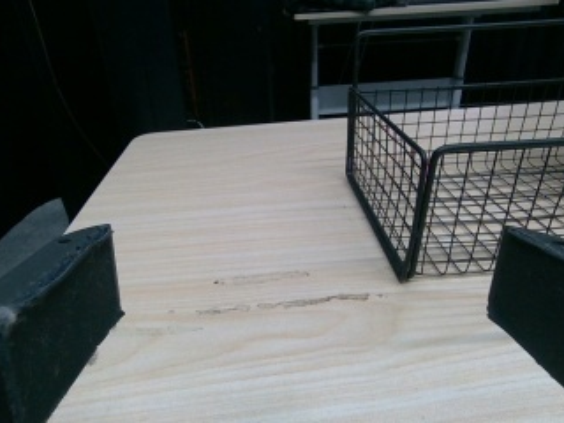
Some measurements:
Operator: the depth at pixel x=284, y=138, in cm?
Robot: 45.7 cm.
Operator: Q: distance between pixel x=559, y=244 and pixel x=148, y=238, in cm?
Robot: 25.4 cm.
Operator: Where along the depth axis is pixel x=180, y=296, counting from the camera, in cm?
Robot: 22.1 cm.
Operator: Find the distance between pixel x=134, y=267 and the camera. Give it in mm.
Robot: 249 mm.
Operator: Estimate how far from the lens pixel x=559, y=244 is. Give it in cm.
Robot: 7.3 cm.
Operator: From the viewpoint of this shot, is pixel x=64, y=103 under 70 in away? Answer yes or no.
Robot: Yes.
